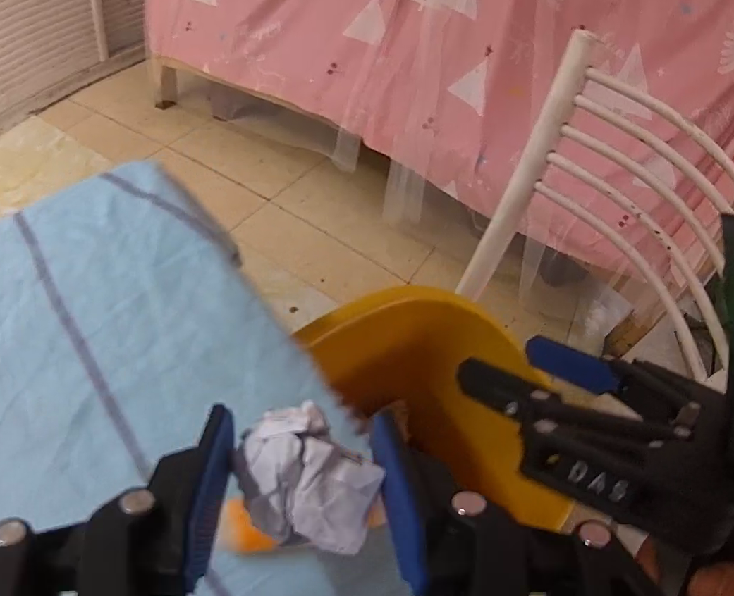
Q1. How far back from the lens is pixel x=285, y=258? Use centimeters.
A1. 119.0 cm

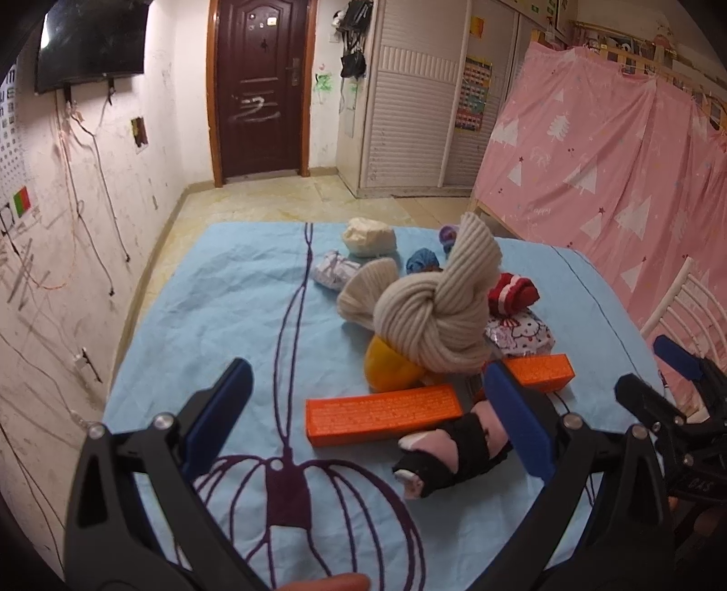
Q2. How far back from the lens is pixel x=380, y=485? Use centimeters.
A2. 13.2 cm

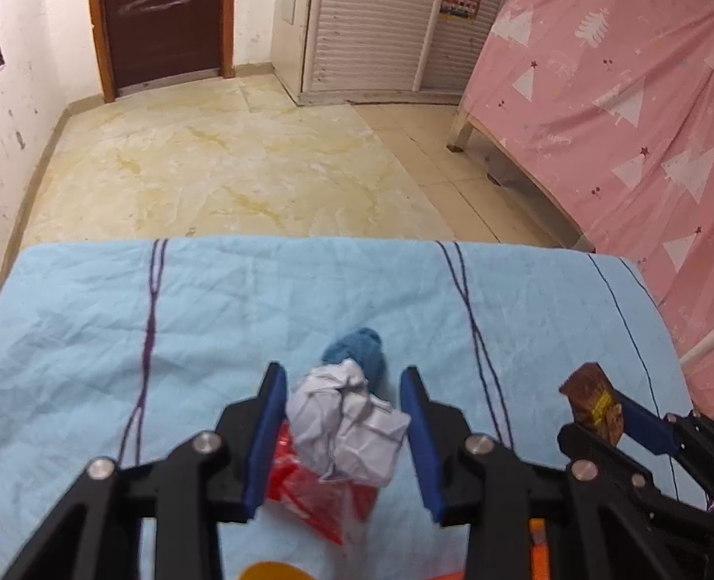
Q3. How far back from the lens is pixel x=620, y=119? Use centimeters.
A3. 96.5 cm

